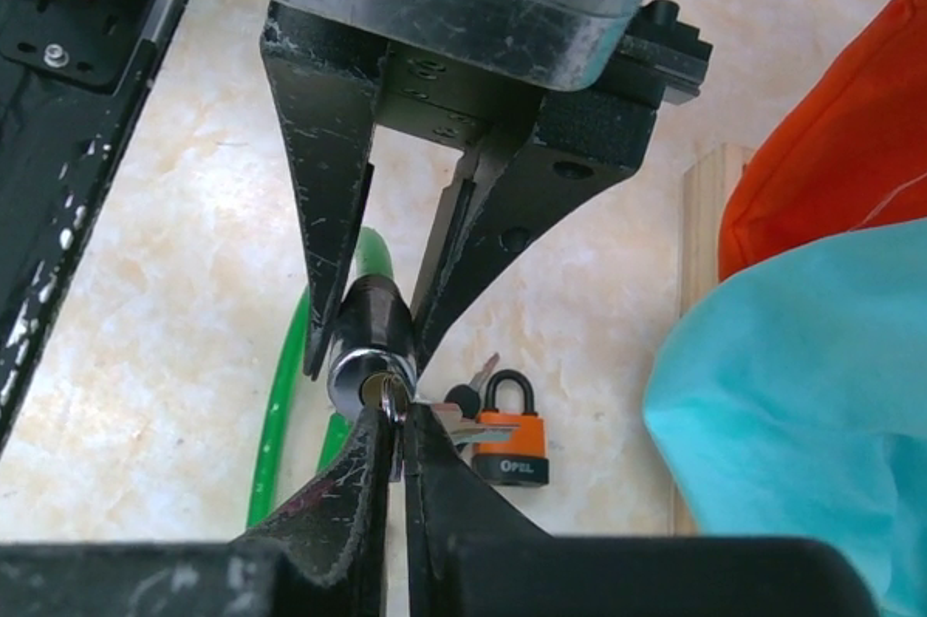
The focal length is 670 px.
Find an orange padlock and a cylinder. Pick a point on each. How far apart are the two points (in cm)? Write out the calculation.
Orange padlock: at (511, 463), depth ~ 39.7 cm
Cylinder: at (370, 354), depth ~ 15.4 cm
Gap in the image plane ~ 9.8 cm
Depth gap = 39.7 - 15.4 = 24.3 cm
Straight-line distance = sqrt(gap in the image plane**2 + depth gap**2) = sqrt(9.8**2 + 24.3**2) = 26.2 cm
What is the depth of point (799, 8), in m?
0.597
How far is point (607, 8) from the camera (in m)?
0.065
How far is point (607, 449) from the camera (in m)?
0.440
